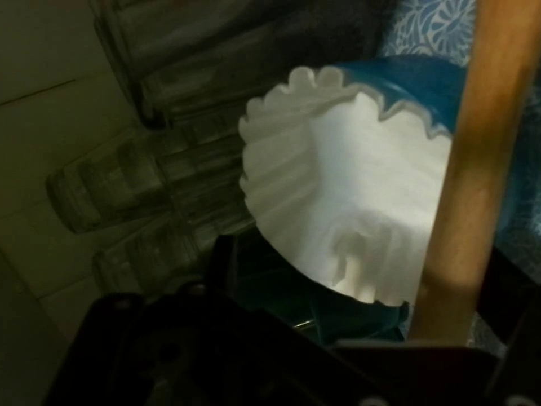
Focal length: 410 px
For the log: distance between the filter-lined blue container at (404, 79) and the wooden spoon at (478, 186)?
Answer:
~5.9 cm
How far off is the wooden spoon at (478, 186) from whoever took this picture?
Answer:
~12.9 cm
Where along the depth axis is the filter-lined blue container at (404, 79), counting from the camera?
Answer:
~16.7 cm
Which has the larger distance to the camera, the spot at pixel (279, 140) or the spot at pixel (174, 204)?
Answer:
the spot at pixel (174, 204)
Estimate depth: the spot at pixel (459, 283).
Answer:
~13.6 cm
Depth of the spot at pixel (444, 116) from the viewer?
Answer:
~14.8 cm
